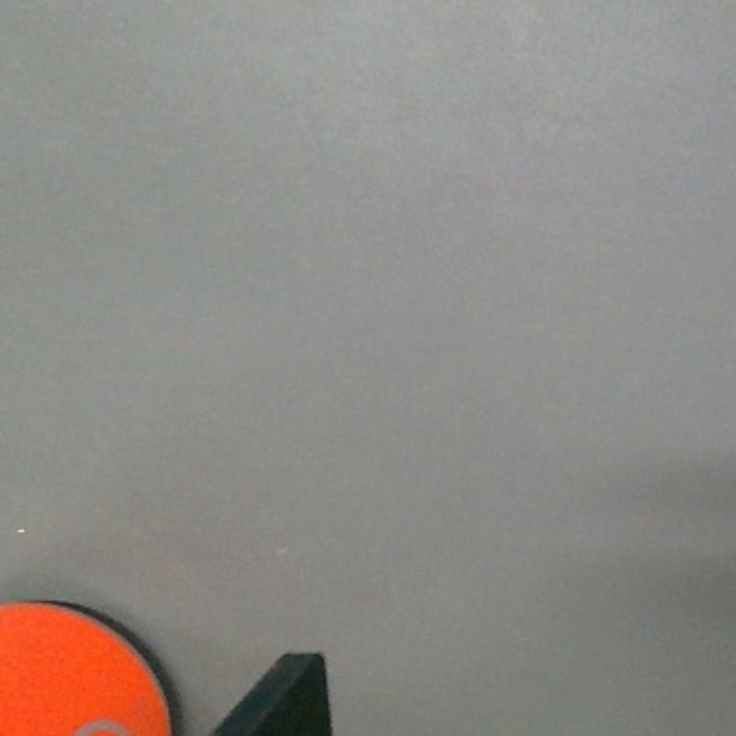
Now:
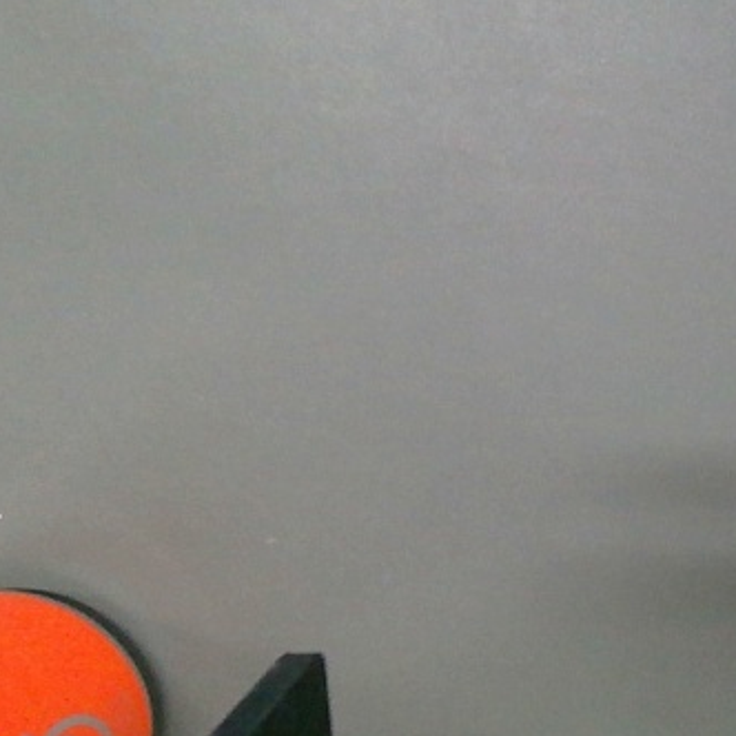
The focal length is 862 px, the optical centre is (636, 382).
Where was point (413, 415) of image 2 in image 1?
[417, 429]
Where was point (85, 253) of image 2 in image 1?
[101, 278]
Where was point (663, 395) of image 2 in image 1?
[659, 406]
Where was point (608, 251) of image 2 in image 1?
[603, 268]
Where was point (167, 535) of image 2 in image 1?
[182, 547]
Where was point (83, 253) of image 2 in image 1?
[99, 278]
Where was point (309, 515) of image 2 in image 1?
[318, 526]
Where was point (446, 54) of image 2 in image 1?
[445, 82]
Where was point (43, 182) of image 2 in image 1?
[61, 210]
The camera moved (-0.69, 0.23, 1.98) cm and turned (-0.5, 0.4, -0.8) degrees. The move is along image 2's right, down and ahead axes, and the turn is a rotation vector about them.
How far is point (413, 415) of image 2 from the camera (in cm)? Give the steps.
Same point in image 1: (417, 429)
Lens distortion: small
Corrected for the turn = (417, 429) rotated by (0.5, -0.4, 0.8) degrees = (410, 418)
Disparity in x = 410 − 413 = -3 px, too small to triangulate
Depth by eye ≈ 56.2 cm
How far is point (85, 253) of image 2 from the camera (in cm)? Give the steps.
Same point in image 1: (101, 278)
Lens distortion: small
Corrected for the turn = (101, 278) rotated by (0.5, -0.4, 0.8) degrees = (94, 262)
Disparity in x = 94 − 85 = 9 px, too small to triangulate
Depth by eye ≈ 54.3 cm
